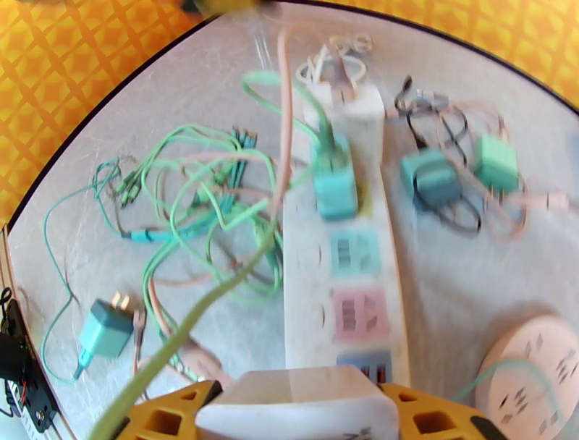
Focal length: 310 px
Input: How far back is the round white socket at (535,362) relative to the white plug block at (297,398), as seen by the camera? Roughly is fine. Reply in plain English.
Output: My estimate is 8 cm.
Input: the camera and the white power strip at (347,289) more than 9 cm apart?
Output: yes
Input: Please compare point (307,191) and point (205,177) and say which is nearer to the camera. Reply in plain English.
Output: I'd say point (307,191).
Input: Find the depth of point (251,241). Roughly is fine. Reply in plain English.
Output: The camera is 25 cm from point (251,241).
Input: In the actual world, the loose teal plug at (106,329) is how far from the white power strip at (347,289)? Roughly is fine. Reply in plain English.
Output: It's about 19 cm.
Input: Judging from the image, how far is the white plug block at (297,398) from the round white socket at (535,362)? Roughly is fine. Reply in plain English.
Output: It comes to 19 cm.
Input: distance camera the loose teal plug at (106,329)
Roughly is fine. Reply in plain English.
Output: I'd say 20 cm.
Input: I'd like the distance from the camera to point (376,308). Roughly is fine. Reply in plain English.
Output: Its depth is about 18 cm.
